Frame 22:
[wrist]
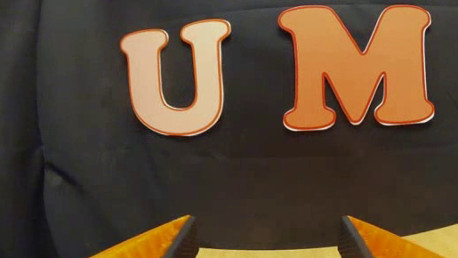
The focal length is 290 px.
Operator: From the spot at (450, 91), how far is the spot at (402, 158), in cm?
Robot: 22.9 cm
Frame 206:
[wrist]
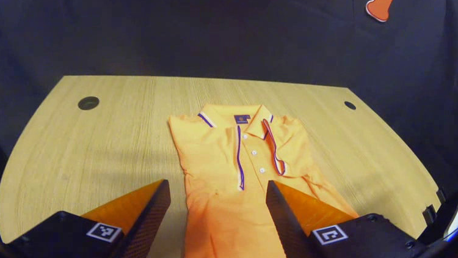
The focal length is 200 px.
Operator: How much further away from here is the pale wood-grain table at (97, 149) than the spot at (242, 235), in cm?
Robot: 5.3 cm
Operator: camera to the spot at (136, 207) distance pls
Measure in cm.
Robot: 10.4 cm
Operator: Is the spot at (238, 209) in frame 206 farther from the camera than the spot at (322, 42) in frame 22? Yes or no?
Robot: no
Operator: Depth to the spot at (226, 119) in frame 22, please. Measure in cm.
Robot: 68.7 cm
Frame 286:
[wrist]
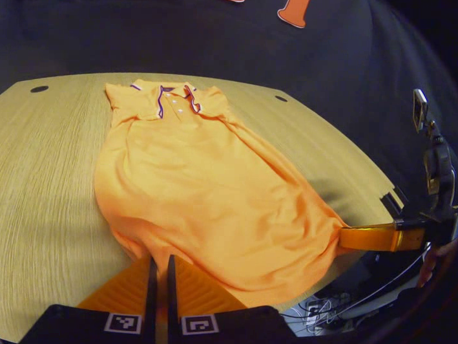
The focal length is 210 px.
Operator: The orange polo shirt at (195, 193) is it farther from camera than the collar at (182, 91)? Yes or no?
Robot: no
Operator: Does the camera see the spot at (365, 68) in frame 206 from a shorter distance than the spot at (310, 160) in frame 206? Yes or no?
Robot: no
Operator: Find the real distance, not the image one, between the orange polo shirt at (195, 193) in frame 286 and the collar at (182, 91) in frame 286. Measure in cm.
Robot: 36.8 cm
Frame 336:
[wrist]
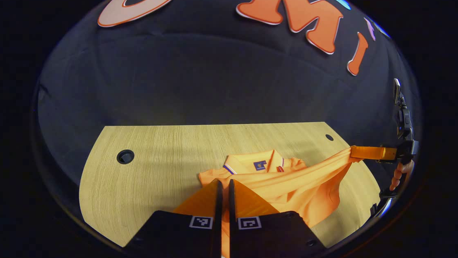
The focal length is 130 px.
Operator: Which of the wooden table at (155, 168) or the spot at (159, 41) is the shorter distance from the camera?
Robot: the spot at (159, 41)
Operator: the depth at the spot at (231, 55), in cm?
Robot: 27.4 cm
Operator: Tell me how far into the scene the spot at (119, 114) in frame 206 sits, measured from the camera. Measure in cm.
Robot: 37.5 cm
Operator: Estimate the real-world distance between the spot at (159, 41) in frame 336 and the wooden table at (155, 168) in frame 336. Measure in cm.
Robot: 33.7 cm
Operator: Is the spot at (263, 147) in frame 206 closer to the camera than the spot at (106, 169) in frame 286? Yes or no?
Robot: no
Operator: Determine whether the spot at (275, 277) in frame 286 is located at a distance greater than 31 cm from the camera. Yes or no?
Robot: no
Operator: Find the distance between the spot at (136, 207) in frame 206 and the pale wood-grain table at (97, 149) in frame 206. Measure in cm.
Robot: 26.3 cm
